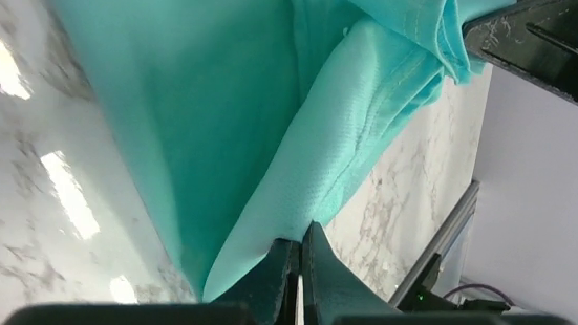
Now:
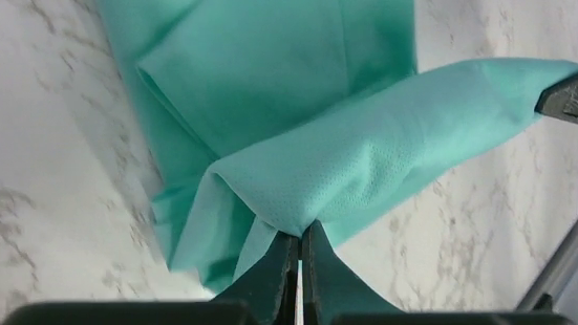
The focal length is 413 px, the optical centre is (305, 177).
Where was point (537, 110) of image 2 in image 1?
moved
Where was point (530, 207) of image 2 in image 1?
[439, 172]
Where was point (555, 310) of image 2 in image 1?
[440, 268]
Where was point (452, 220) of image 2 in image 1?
[379, 181]
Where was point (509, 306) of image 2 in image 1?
[409, 264]
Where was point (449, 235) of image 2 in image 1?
[374, 196]
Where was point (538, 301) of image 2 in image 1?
[430, 259]
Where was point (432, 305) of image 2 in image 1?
[350, 265]
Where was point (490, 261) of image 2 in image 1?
[402, 223]
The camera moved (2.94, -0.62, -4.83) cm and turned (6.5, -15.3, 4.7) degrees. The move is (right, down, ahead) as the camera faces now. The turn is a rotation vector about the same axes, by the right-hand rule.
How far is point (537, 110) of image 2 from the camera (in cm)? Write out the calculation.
In image 1: it moved, so can't triangulate
Depth by eye ≈ 22.7 cm
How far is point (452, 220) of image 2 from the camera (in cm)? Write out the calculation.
In image 1: (379, 181)
Lens distortion: small
Corrected for the turn = (379, 181) rotated by (-6.5, 15.3, -4.7) degrees = (505, 219)
Shift in x = 505 − 452 = 53 px
Pixels from centre = 505 − 305 = 200 px
Depth = (focal length × move right − pixels from centre × move ahead) / shift = (413 × 2.94 − 200 × (-4.83)) / 53 = (1214.22 − (-966)) / 53 = 2180.22 / 53 = 41.1 cm
